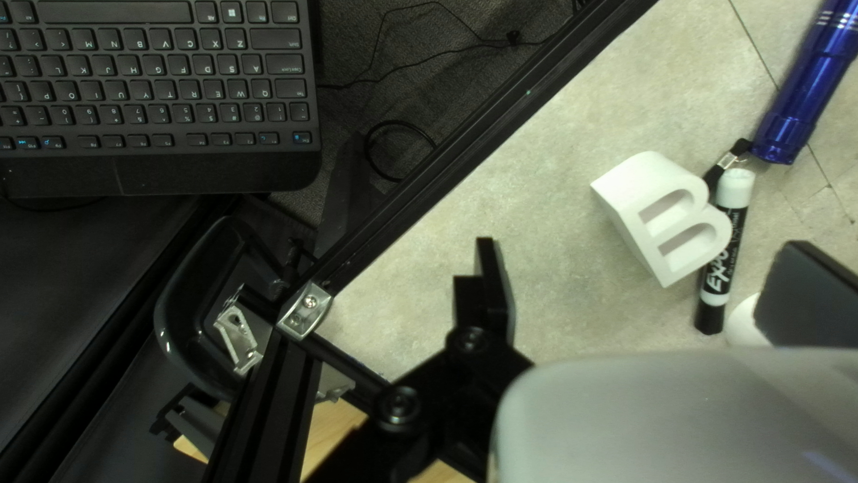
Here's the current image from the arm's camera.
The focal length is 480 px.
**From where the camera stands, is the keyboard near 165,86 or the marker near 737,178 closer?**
The marker.

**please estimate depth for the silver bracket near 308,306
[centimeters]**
31.1 centimeters.

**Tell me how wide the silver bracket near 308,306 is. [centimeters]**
2.5 centimeters.

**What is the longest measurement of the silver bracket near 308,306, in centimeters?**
3.7 centimeters.

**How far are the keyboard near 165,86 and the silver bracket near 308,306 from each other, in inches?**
9.5 inches.

